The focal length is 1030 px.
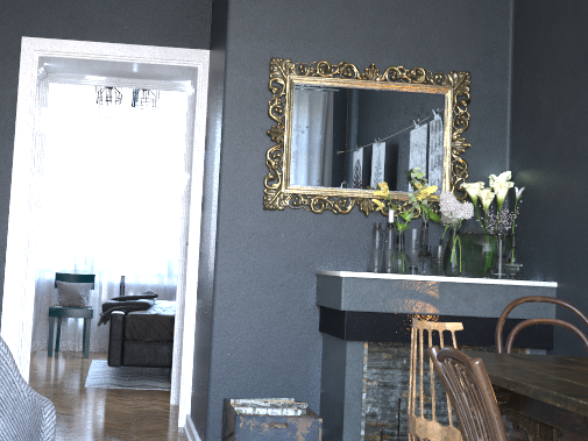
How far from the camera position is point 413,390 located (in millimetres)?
3053

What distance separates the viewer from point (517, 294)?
474 centimetres

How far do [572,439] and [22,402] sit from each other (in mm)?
1867

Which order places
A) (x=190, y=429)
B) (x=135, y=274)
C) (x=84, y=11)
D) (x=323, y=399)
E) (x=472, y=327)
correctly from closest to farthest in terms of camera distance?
(x=472, y=327) → (x=323, y=399) → (x=190, y=429) → (x=84, y=11) → (x=135, y=274)

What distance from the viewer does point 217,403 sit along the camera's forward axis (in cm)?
510

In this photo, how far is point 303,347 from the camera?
5185 mm

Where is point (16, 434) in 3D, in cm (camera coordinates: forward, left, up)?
(296, 79, -61)

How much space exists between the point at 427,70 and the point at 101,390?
3716 mm

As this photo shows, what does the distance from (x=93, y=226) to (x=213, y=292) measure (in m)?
5.71

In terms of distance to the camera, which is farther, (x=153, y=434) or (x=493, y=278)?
(x=153, y=434)

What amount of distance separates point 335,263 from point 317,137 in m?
0.64

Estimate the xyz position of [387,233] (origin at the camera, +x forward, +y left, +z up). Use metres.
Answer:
(5.08, -0.45, -0.06)

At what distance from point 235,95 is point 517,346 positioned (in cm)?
181

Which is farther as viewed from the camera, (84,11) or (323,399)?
(84,11)

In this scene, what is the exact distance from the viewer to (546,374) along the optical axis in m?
2.90

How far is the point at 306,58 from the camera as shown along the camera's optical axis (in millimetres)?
5240

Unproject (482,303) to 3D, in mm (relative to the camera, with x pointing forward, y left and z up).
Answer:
(4716, -842, -368)

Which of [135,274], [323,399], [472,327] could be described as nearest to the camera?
[472,327]

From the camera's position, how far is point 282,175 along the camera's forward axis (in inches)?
204

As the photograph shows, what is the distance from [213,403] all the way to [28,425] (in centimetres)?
223

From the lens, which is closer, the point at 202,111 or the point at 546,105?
the point at 546,105

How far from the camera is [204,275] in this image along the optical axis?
225 inches

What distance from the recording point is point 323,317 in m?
5.11
